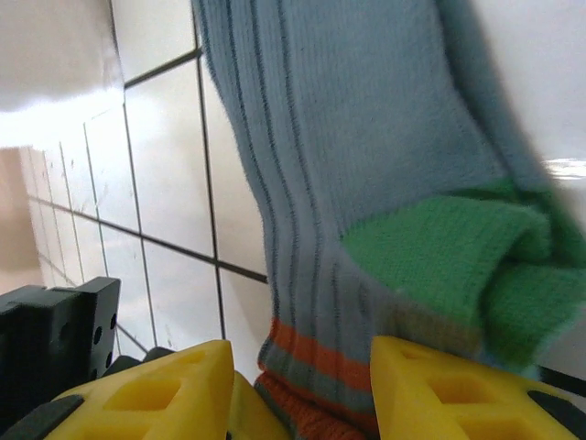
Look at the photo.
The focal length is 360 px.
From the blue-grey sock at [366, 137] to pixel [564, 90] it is five centimetres.
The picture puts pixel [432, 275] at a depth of eight centimetres.
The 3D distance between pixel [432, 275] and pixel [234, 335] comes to thirteen centimetres.
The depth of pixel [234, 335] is eighteen centimetres.
